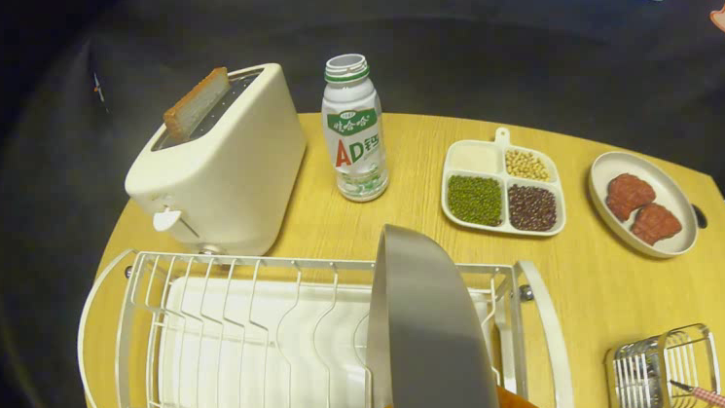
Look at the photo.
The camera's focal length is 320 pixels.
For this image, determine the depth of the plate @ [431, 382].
6.7 centimetres

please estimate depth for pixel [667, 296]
24.0 centimetres

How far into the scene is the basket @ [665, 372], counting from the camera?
12.5 centimetres

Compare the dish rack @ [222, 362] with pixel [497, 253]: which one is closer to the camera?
the dish rack @ [222, 362]

